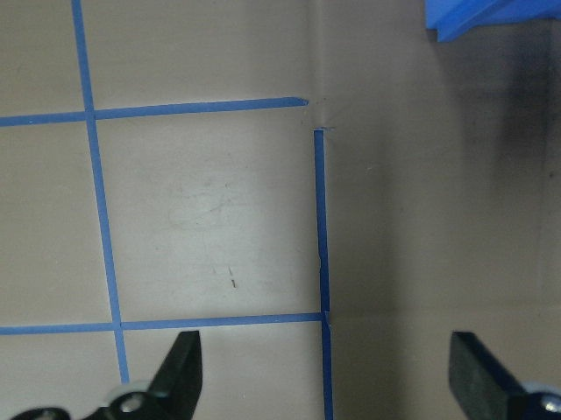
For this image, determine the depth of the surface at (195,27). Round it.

It's roughly 41 cm from the lens.

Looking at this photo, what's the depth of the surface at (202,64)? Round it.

The depth is 41 cm.

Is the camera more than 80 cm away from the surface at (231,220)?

no

